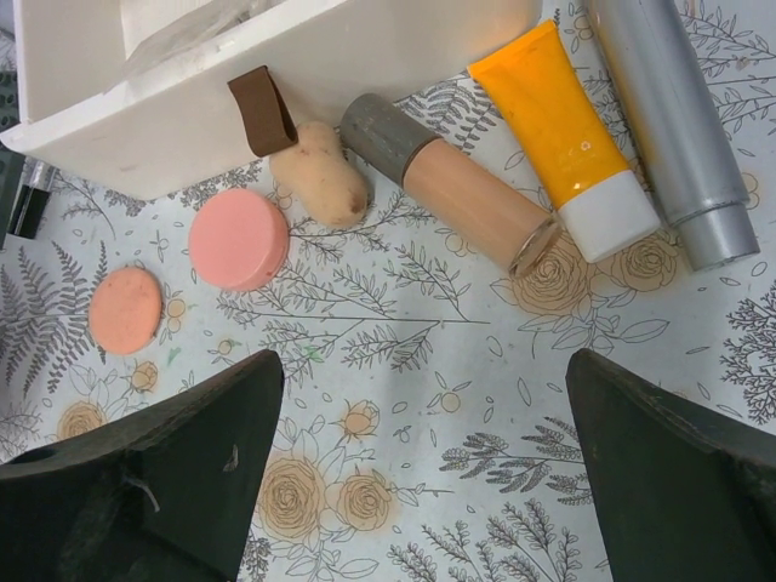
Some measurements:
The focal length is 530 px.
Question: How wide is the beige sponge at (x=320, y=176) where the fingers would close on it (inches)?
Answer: 1.2 in

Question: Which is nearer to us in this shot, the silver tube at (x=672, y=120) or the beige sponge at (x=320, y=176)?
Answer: the silver tube

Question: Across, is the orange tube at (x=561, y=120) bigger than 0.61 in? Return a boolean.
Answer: true

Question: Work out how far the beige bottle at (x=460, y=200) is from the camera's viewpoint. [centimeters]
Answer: 23.2 cm

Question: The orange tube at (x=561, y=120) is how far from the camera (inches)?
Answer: 9.1 in

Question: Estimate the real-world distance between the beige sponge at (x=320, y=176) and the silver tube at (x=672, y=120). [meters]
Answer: 0.155 m

